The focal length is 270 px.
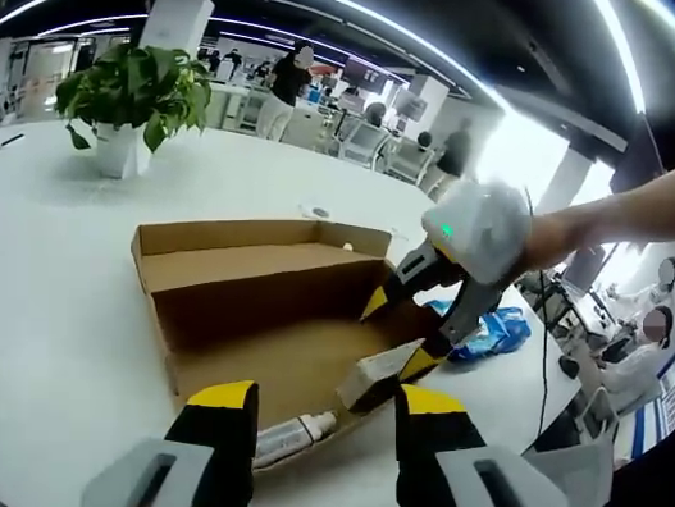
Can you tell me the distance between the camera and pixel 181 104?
419 mm

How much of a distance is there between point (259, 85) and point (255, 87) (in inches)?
1.96

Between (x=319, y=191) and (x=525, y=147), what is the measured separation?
4.759 m

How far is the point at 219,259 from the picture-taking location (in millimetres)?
294

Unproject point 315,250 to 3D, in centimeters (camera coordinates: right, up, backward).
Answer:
(-3.2, 0.5, -39.6)

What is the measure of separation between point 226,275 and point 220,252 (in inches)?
4.35

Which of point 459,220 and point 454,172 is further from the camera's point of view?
point 454,172

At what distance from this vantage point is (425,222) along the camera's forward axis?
0.648ft

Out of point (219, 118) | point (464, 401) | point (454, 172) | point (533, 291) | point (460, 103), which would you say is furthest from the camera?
point (460, 103)

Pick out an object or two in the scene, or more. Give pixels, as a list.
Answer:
- table (21, 274)

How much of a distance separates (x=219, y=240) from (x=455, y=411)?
0.355 meters

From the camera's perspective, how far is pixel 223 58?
3.791m

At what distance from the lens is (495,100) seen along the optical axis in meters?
3.696

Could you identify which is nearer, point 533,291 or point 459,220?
point 459,220

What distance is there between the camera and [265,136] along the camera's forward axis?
2525 mm

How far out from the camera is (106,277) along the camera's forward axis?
0.249 m

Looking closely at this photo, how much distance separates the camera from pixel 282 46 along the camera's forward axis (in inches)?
174.38

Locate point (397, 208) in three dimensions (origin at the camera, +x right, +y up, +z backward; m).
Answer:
(0.202, 0.152, -0.880)
